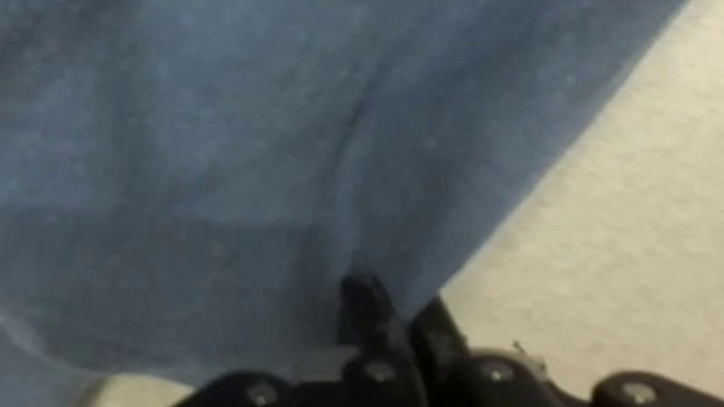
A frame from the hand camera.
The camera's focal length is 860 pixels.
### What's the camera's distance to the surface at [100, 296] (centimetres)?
Approximately 15.0 centimetres.

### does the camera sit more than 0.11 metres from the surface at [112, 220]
Yes.

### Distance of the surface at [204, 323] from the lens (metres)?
Approximately 0.156 metres.

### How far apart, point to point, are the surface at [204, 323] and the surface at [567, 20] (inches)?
Approximately 3.3 inches.

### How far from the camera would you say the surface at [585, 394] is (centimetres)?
Approximately 18.8 centimetres.

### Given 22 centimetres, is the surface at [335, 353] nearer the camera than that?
Yes.

